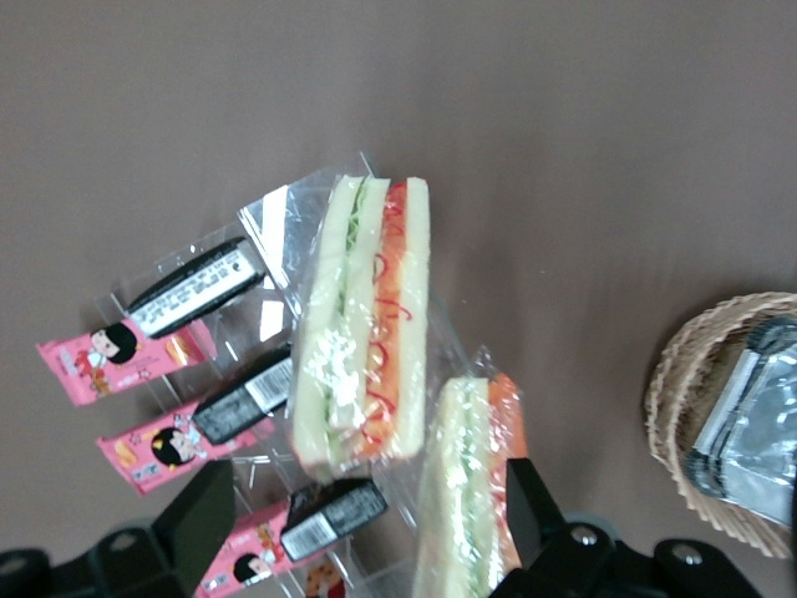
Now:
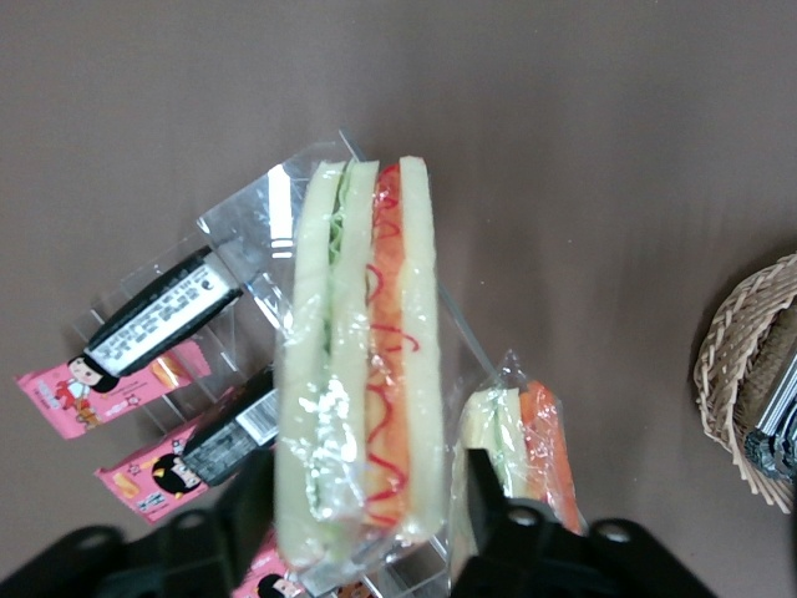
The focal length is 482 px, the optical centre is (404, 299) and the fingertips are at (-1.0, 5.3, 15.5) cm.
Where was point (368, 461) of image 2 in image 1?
[366, 394]
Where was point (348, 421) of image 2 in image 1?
[354, 362]
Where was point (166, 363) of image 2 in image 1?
[178, 342]
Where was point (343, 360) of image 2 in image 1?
[352, 320]
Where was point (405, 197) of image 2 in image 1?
[409, 207]
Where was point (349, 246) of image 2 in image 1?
[362, 239]
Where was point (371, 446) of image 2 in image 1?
[370, 384]
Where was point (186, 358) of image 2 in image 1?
[199, 337]
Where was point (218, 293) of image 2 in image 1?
[245, 275]
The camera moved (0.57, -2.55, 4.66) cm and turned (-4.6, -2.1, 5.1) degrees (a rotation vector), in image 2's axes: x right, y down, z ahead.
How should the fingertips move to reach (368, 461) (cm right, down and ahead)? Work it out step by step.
Match in image 1: (366, 394)
Lens distortion: small
Without the rotation = (366, 394) rotated by (4.6, 2.1, -5.1) degrees = (391, 356)
Shift in y = 356 - 461 = -105 px
Pixels from centre = 356 - 299 = 57 px
Depth = (focal length * move down - pixels from centre * move ahead) / shift = (482 * (-2.55) - 57 * 4.66) / (-105) = (-1229.1 - 265.62) / (-105) = -1494.72 / (-105) = 14.2 cm
Right of the camera = (x - centre x) * depth / focal length = (368 - 404) * 14.2 / 482 = -1.1 cm
Down from the camera = (y - centre y) * depth / focal length = (461 - 299) * 14.2 / 482 = 4.8 cm
From the fingertips = (right, down, depth) - fingertips = (-1.1, 4.8, 14.2) - (-1.0, 5.3, 15.5) = (-0.1, -0.5, -1.3) cm
Would the fingertips close on that exact spot? yes
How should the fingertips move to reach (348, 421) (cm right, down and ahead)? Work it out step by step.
Match in image 1: (354, 362)
Lens distortion: small
Without the rotation = (354, 362) rotated by (4.6, 2.1, -5.1) degrees = (376, 326)
Shift in y = 326 - 421 = -95 px
Pixels from centre = 326 - 299 = 27 px
Depth = (focal length * move down - pixels from centre * move ahead) / shift = (482 * (-2.55) - 27 * 4.66) / (-95) = (-1229.1 - 125.82) / (-95) = -1354.92 / (-95) = 14.3 cm
Right of the camera = (x - centre x) * depth / focal length = (348 - 404) * 14.3 / 482 = -1.7 cm
Down from the camera = (y - centre y) * depth / focal length = (421 - 299) * 14.3 / 482 = 3.6 cm
From the fingertips = (right, down, depth) - fingertips = (-1.7, 3.6, 14.3) - (-1.0, 5.3, 15.5) = (-0.7, -1.7, -1.2) cm
Would the fingertips close on that exact spot? no
